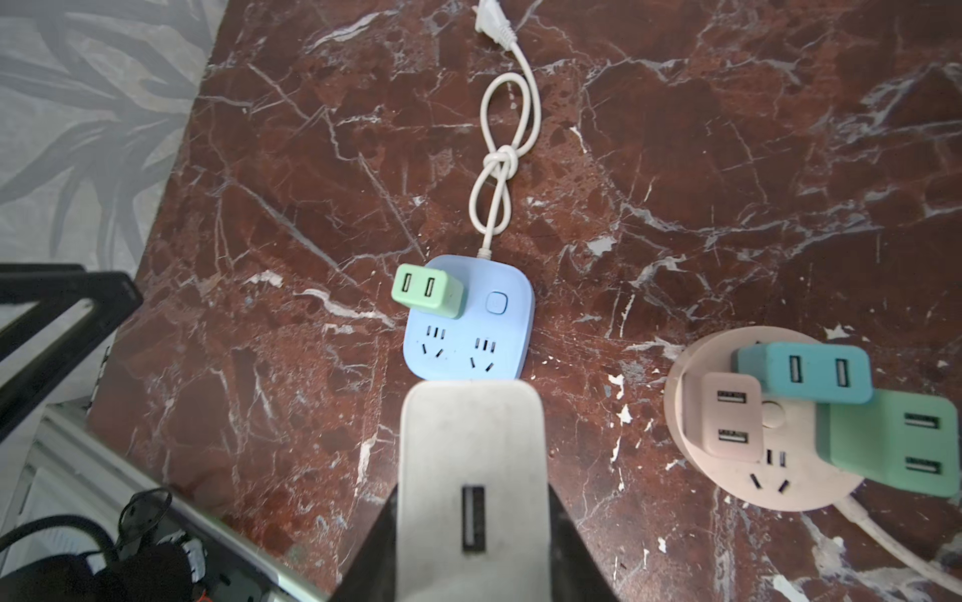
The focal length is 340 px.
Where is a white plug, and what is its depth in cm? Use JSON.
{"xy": [492, 21], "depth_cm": 31.4}
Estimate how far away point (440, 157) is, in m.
0.331
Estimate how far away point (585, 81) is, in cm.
29.9
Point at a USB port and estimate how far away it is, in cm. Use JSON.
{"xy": [729, 435], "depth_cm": 17.3}
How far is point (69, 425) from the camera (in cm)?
43.5
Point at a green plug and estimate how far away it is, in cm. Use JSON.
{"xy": [426, 289], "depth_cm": 23.1}
